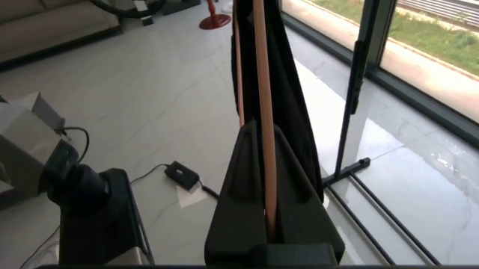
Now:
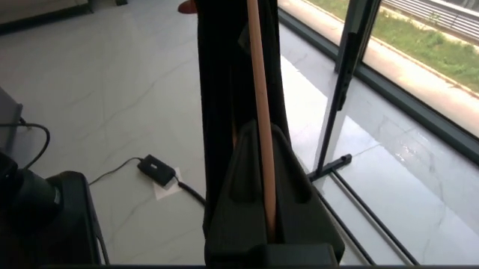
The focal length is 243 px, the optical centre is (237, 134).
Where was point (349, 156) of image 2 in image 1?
[368, 159]
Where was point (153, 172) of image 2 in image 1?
[179, 177]
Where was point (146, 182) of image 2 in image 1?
[171, 187]
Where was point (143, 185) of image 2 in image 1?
[169, 190]
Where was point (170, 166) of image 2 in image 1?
[194, 171]
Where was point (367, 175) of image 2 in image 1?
[386, 178]
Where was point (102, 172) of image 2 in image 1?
[133, 177]
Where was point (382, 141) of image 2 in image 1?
[401, 144]
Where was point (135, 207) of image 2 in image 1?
[164, 209]
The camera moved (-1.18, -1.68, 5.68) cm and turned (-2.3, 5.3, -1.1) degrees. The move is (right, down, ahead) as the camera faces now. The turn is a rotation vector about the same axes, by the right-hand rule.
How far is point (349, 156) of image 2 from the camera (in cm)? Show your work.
Same point in image 1: (368, 159)
Lens distortion: small
Corrected for the turn = (368, 159) rotated by (2.3, -5.3, 1.1) degrees = (340, 150)
Shift in x = 340 - 349 = -9 px, too small to triangulate
Depth by eye: about 92.7 cm
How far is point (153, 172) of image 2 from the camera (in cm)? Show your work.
Same point in image 1: (179, 177)
Lens distortion: small
Corrected for the turn = (179, 177) rotated by (2.3, -5.3, 1.1) degrees = (154, 167)
Shift in y = 167 - 172 = -5 px, too small to triangulate
Depth by eye: about 101.2 cm
